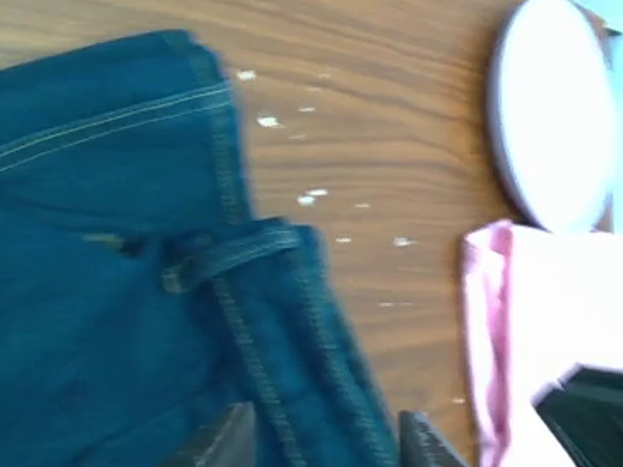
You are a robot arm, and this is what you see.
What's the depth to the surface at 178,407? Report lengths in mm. I'd estimate 292 mm.
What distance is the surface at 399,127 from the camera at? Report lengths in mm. 453 mm or so.
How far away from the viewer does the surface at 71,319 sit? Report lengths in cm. About 26.2 cm.
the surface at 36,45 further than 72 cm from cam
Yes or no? No.
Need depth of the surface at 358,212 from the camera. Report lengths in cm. Approximately 42.1 cm.
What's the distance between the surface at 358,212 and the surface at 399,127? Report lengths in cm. ~7.2 cm
